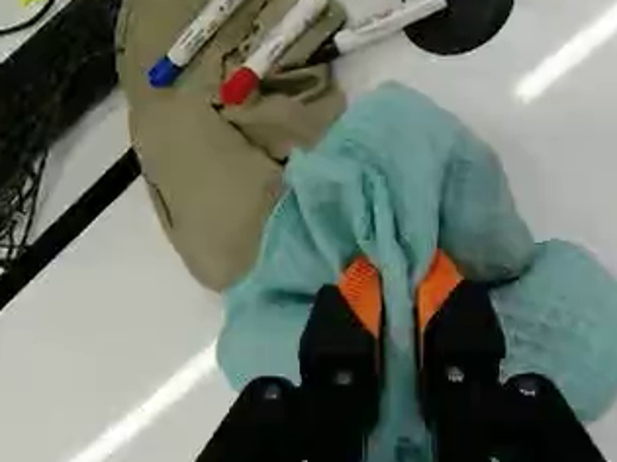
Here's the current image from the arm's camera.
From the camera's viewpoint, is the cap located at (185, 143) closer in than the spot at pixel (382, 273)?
No.

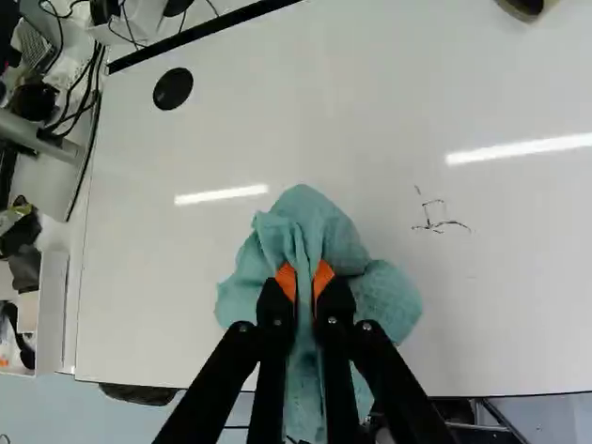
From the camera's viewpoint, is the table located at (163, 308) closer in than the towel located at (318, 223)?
No.

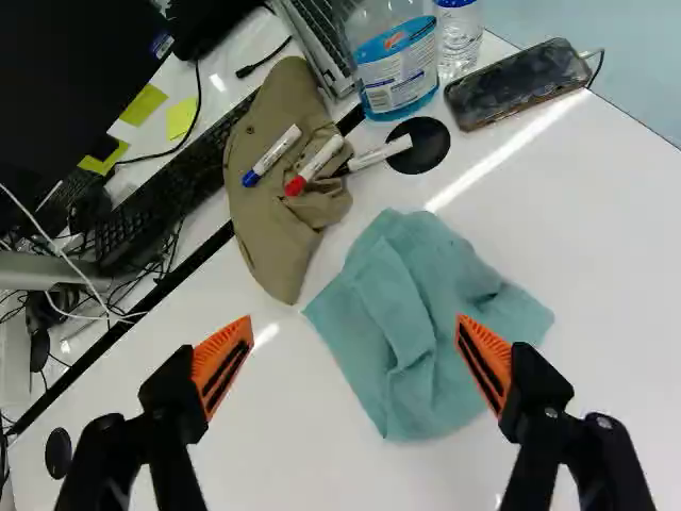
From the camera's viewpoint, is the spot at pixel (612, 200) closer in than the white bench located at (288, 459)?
Yes.

